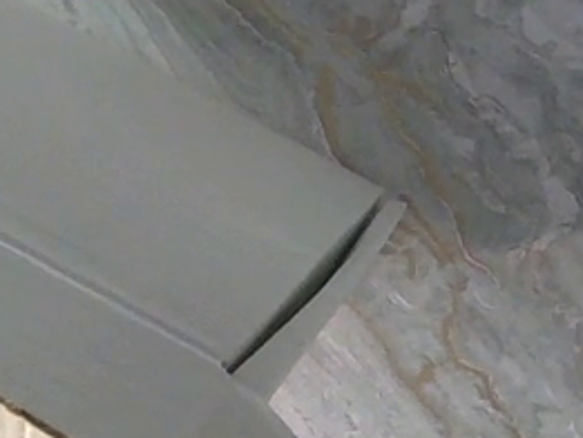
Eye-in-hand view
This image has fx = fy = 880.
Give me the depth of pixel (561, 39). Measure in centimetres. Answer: 21.8 cm, roughly.
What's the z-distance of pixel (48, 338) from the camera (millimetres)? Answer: About 101 mm.
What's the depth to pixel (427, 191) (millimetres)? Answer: Around 232 mm.
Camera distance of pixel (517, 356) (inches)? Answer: Somewhere near 9.2 in.
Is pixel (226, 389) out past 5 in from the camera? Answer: No
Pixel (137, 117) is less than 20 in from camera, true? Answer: Yes
